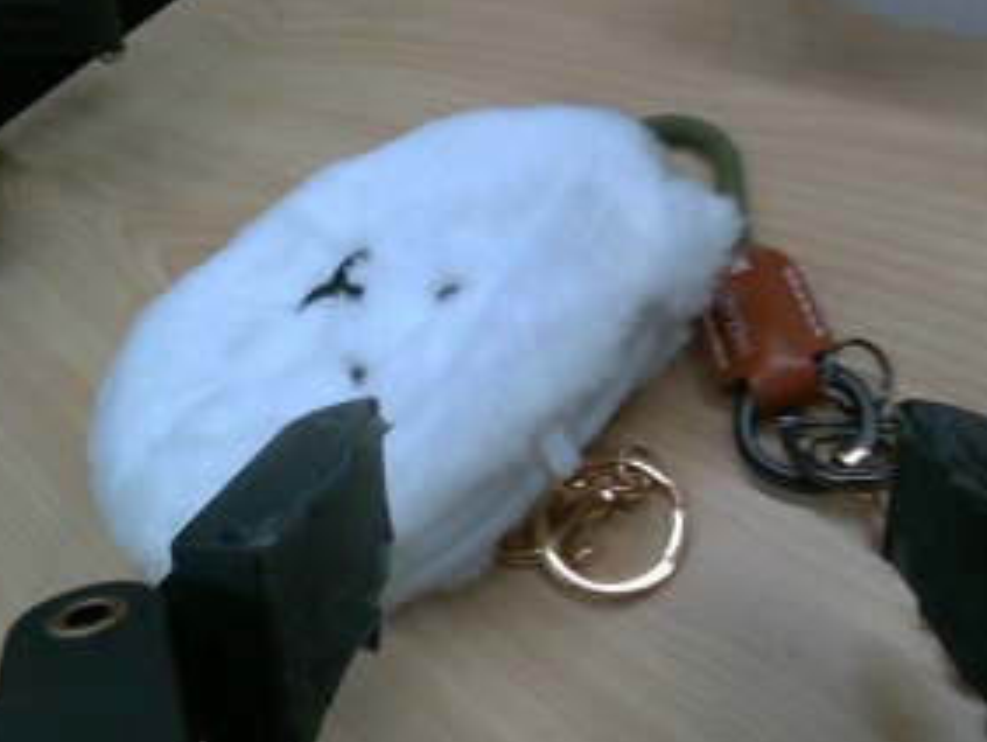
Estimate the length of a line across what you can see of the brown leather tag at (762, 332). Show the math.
Actual size ~ 2.4 cm
Endpoints: (709, 354), (816, 312)
Size in the image = sqrt((816 - 709)**2 + (354 - 312)**2) = 115 px
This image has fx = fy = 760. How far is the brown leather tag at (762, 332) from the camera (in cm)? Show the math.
Depth = focal length * actual size / size in the image = 760 * 2.4 / 115 = 15.9 cm
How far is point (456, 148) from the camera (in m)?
0.181
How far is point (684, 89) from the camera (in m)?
0.227
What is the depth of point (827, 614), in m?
0.131
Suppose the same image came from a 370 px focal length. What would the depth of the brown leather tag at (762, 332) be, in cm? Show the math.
Depth = focal length * actual size / size in the image = 370 * 2.4 / 115 = 7.7 cm
